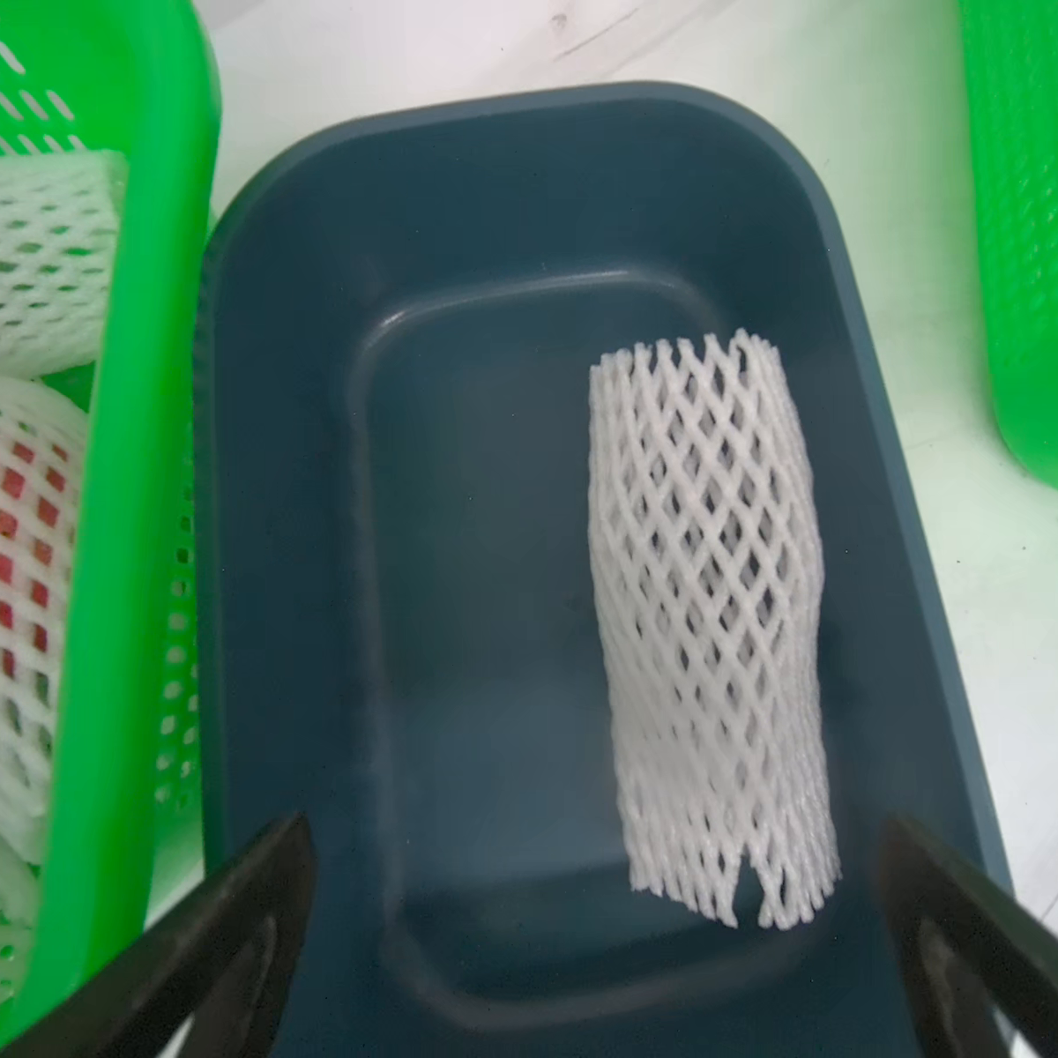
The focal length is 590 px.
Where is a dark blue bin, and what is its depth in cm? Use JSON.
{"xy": [448, 251], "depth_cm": 19.2}
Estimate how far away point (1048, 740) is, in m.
0.189
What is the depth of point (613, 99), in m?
0.152
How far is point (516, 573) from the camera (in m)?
0.193
